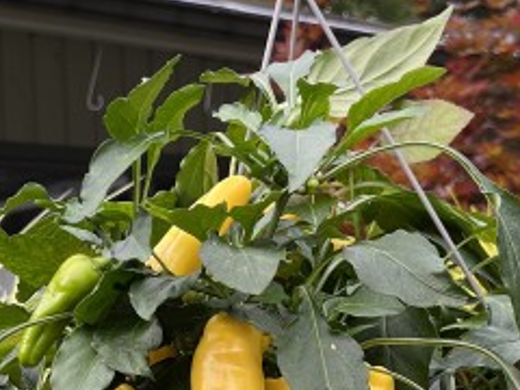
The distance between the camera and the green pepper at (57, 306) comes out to 34.9 inches.
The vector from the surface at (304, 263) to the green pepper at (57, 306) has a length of 5.2 inches.
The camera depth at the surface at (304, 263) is 37.6 inches.
